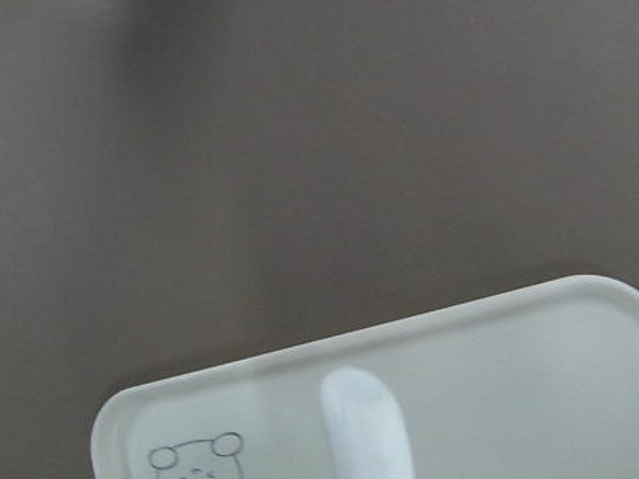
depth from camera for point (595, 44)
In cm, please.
32.7 cm
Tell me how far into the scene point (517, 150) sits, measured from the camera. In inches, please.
13.2 in
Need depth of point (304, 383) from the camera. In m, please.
0.363 m
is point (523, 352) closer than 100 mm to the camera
No
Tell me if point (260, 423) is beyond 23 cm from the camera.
Yes
